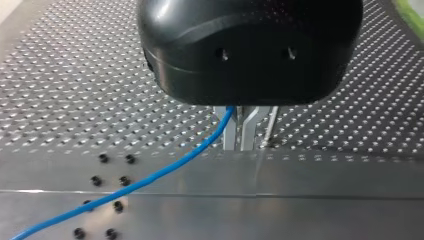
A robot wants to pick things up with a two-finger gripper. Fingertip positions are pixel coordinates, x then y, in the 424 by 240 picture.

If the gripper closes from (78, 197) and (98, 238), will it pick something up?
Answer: No

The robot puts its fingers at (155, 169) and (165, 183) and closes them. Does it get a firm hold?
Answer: Yes

